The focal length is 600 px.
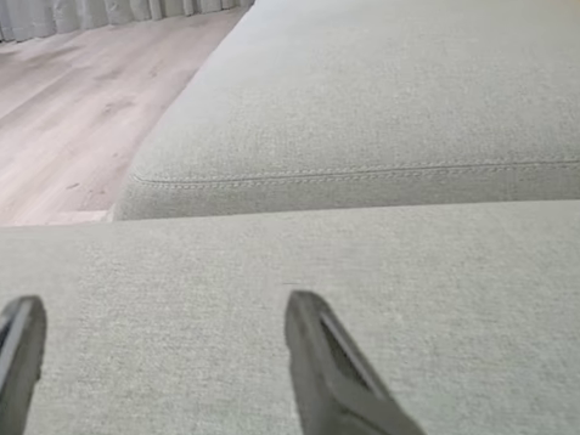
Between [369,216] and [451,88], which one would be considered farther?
[451,88]

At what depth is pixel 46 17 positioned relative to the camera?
3560 mm

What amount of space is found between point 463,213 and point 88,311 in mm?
211

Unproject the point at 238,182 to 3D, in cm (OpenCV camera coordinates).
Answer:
(-4.4, -3.0, 52.5)

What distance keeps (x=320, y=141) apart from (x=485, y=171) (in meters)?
0.131

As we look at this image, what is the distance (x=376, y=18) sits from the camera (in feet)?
2.787

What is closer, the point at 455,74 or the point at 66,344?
the point at 66,344

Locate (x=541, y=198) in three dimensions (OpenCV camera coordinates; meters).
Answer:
(0.185, -0.013, 0.504)

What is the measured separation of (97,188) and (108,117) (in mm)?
567

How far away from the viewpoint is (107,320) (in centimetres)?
26.0

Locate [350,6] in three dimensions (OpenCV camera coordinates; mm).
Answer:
(84, -308, 945)

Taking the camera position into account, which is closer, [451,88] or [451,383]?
[451,383]

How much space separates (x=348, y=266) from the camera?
29.6 centimetres

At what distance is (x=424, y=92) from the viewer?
58.0 cm

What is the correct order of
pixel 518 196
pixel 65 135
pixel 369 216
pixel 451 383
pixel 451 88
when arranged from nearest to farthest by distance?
pixel 451 383 < pixel 369 216 < pixel 518 196 < pixel 451 88 < pixel 65 135

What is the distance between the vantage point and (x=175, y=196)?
531 millimetres

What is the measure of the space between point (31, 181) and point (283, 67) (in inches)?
39.02

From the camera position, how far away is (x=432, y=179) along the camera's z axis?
0.510m

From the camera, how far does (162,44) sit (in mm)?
2828

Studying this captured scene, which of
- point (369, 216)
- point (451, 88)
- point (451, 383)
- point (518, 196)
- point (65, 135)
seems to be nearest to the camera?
point (451, 383)

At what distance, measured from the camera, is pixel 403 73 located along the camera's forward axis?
0.623 meters

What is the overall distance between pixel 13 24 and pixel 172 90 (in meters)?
2.151

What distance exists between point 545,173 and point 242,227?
26.5 cm
